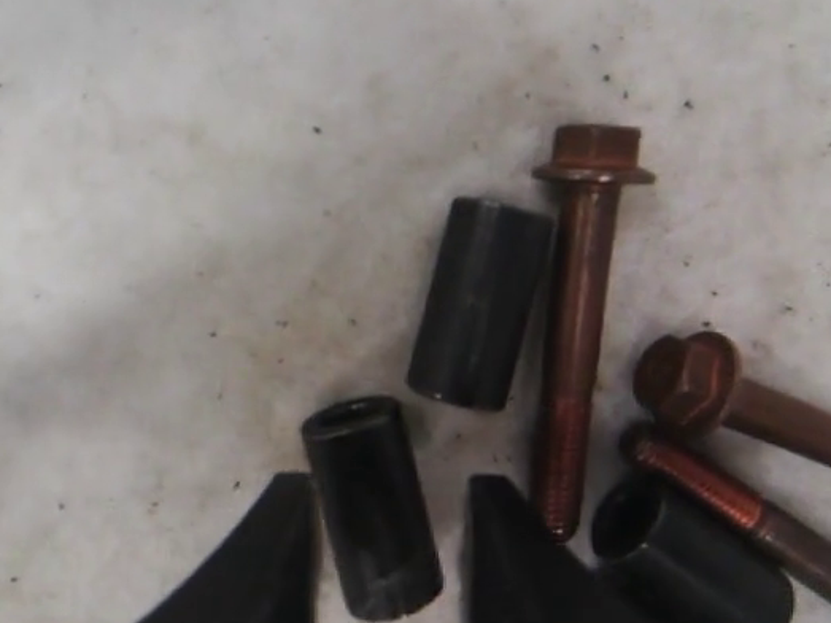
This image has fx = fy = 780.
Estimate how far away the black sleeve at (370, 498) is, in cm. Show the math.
True span: about 3.7 cm
Opposite edges: (346, 401), (400, 617)
Apparent span = sqrt((400 - 346)^2 + (617 - 401)^2) = 223 px
Depth = focal length * true span / apparent span = 780 * 3.7 / 223 = 12.9 cm
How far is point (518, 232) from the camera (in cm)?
12.6
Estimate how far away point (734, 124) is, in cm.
14.6
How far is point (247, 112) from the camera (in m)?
0.132
